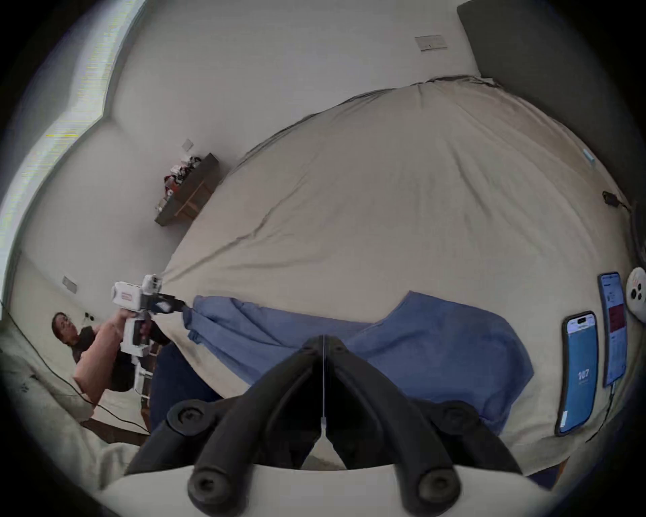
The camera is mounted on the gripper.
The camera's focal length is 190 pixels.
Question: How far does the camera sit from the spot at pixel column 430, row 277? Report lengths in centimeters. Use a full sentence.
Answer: The range from the camera to the spot at pixel column 430, row 277 is 22.9 centimeters.

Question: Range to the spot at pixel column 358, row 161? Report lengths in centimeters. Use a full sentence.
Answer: The spot at pixel column 358, row 161 sits 46.4 centimeters from the camera.

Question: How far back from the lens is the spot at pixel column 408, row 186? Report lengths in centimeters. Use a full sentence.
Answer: Along the camera's viewing axis, the spot at pixel column 408, row 186 is 33.0 centimeters out.

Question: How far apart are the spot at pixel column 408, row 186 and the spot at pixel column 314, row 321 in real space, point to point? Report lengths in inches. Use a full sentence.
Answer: A string stretched from the spot at pixel column 408, row 186 to the spot at pixel column 314, row 321 would measure 11.8 inches.

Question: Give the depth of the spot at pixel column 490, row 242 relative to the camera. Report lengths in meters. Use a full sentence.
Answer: Measured from the camera, the spot at pixel column 490, row 242 is 0.201 meters away.

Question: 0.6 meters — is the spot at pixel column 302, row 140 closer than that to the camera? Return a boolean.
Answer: False

